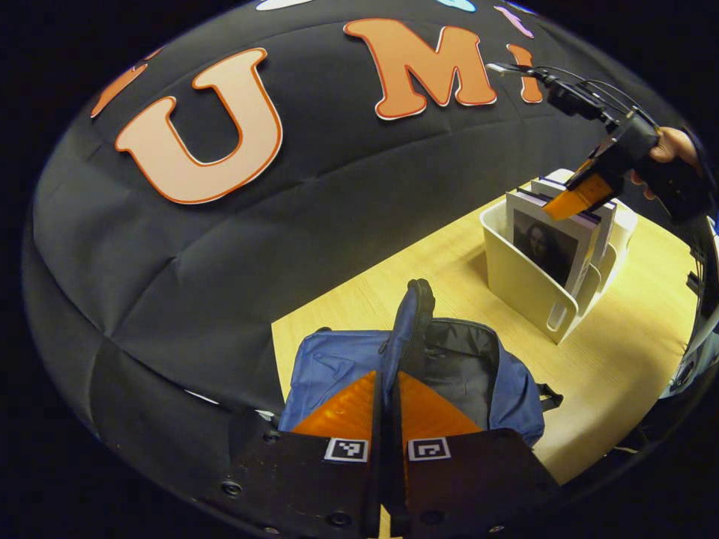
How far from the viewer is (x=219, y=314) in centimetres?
54.8

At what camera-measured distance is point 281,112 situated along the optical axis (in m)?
0.32

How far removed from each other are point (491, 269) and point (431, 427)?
0.42m

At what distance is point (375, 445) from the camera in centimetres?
6.3

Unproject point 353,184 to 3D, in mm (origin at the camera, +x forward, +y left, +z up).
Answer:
(483, 16, 206)

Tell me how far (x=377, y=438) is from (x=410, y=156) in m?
0.56

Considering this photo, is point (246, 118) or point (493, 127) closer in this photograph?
point (246, 118)

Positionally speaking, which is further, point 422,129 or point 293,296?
point 293,296

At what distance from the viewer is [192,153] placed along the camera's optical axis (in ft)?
1.01

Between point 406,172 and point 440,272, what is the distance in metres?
0.29

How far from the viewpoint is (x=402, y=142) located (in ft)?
1.45

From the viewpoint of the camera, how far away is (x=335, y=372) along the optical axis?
35.3 cm

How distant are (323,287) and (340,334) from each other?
11.08 inches

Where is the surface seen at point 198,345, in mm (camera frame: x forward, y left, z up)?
(512, 443, -227)

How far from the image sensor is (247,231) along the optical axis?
0.47 meters

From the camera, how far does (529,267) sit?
0.30m

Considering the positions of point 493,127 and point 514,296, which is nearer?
point 514,296
